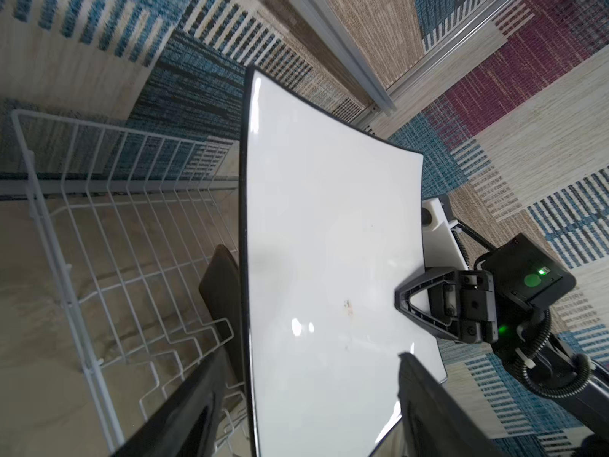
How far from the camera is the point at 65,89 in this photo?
287mm

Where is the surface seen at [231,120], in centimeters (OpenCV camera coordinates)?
(-13.6, -19.0, 47.9)

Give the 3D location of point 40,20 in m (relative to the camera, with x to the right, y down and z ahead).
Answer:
(-0.236, -0.175, 0.230)

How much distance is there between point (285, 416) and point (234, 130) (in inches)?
18.98

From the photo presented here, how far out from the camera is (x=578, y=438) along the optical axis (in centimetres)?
61.7

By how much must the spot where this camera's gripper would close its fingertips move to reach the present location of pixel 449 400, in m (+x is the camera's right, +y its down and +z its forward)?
(0.039, -0.003, -0.024)

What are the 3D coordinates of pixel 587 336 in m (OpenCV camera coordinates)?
(0.651, 0.232, 0.576)

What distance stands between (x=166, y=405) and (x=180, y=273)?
1.289 feet

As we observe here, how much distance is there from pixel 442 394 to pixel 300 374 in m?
0.084

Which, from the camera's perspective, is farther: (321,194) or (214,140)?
(214,140)

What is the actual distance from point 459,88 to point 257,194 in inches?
28.65

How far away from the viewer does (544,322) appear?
285 millimetres

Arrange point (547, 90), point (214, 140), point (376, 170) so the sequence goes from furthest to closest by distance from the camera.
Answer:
point (547, 90) → point (214, 140) → point (376, 170)

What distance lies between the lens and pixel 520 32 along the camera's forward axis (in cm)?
55.5

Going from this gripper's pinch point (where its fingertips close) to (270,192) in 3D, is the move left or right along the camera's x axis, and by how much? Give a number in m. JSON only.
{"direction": "left", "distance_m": 0.019}

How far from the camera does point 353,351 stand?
0.577ft

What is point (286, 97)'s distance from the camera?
13.5 cm

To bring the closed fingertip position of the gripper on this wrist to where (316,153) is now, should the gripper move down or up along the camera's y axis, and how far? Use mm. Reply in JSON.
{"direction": "up", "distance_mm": 90}

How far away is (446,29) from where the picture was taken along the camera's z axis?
583 millimetres

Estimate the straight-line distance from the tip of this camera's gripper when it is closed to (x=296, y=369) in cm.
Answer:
4.8

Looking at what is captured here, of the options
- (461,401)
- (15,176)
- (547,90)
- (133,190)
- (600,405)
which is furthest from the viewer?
(461,401)

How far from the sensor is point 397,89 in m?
0.679

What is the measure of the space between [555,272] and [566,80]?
0.524 meters

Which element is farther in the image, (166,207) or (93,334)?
(166,207)

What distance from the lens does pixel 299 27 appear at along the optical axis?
376 millimetres

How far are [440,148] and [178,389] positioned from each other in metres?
0.758

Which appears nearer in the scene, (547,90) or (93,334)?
(93,334)
